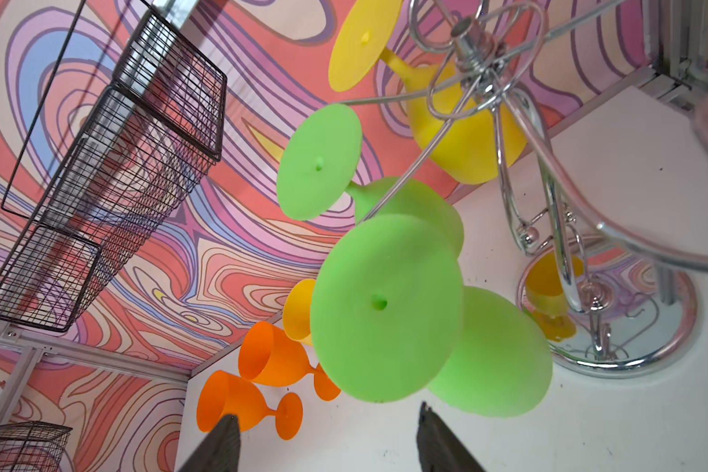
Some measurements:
which direction does the orange goblet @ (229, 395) need to be dragged to reach the rack @ (481, 52), right or left?
a: left
b: right
b
Hey, if I want the gripper to line up with the rack @ (481, 52), should it head down or up in the picture?
a: down
b: up
b
Imagine the robot picked up the rack @ (481, 52) and placed it at the orange goblet. Would it have moved the object closer to the camera or farther from the camera?
a: closer
b: farther
b
